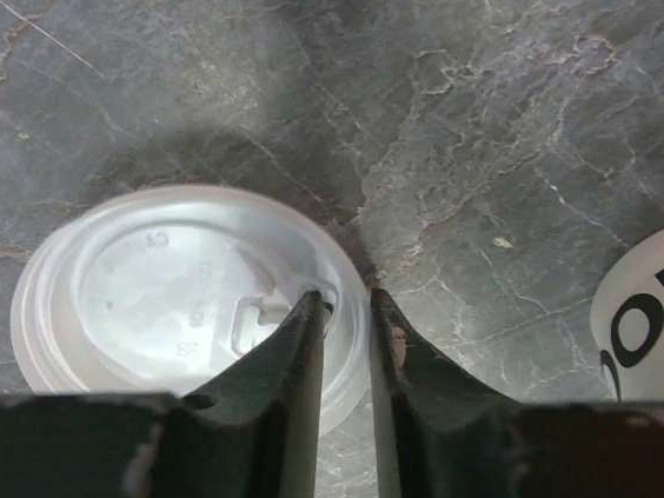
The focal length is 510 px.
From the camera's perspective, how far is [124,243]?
0.448 feet

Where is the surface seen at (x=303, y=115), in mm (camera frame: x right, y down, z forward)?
(-7, -32, 122)

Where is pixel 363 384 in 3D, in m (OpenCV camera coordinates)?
(0.011, 0.045, 0.171)

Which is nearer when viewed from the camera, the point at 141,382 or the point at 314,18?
the point at 314,18

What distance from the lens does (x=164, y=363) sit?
156 mm

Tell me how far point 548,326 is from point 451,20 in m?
0.099

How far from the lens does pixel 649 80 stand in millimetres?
115

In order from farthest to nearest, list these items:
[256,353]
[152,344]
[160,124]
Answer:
[152,344], [160,124], [256,353]

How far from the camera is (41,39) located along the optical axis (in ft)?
0.374

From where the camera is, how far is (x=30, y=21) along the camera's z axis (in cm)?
11.2

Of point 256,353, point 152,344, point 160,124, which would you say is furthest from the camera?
point 152,344

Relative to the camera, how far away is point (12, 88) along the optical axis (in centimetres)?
12.0

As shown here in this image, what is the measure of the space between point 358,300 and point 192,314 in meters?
0.048

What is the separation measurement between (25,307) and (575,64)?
16.1cm

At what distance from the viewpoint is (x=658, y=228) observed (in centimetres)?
13.8

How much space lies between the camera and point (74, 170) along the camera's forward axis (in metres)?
0.132

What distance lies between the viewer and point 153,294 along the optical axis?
14.3 centimetres

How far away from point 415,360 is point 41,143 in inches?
4.13

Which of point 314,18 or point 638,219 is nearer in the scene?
point 314,18

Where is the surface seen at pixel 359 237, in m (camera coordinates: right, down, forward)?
(0.008, -0.003, 0.142)

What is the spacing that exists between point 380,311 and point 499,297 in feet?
0.154

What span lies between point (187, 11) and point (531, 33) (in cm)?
7.6
